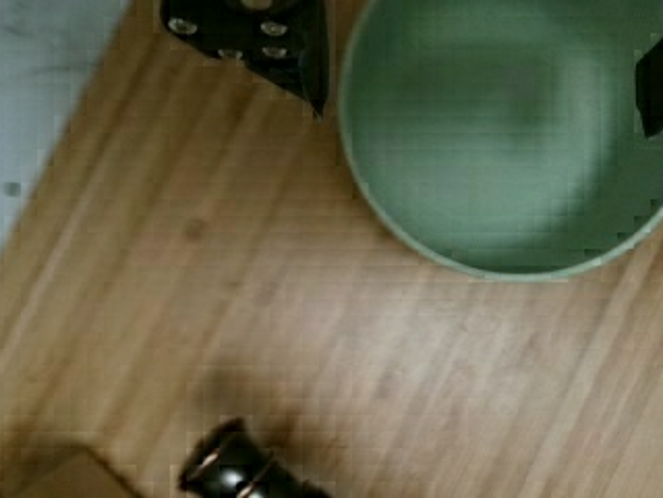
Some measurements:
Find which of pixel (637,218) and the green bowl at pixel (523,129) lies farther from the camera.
green bowl at pixel (523,129)
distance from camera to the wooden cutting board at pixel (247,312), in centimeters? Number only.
25
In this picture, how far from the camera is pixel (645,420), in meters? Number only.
0.24
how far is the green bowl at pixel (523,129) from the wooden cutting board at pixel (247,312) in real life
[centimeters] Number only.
13
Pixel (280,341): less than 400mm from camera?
yes
